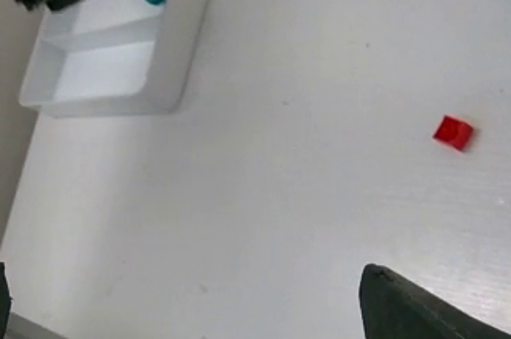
Query: If you swept your gaze across the photo from one side edge to the other, which edge, right or left, should you start from to reach the tiny red brick at (455, 134) as late as possible?
Result: left
Query: Looking at a transparency of this image from the side where it reads correctly, is the tiny red brick at (455, 134) to the left or right?
Result: right
